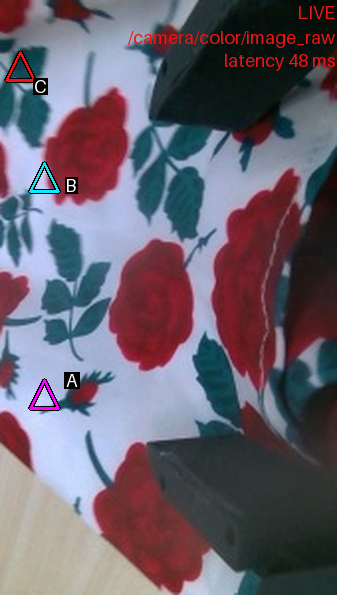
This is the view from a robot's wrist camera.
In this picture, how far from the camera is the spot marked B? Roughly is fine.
16 cm.

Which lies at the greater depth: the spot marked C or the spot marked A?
The spot marked C.

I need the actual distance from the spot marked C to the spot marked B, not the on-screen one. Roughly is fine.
4 cm.

